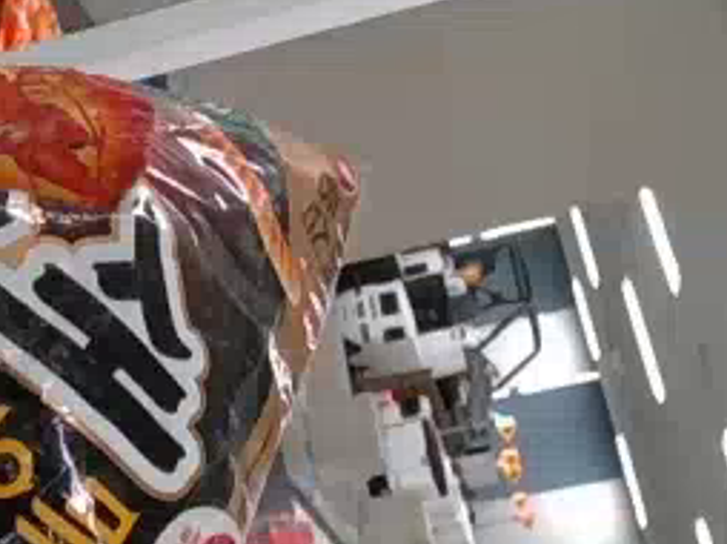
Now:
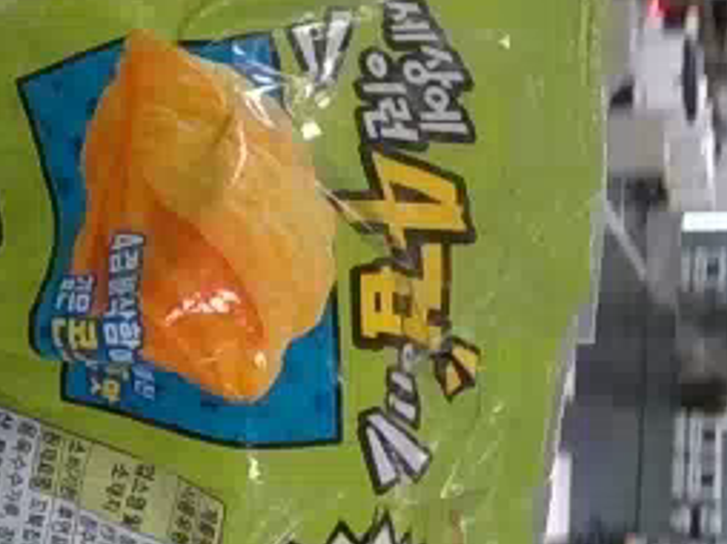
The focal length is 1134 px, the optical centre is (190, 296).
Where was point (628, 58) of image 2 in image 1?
[373, 441]
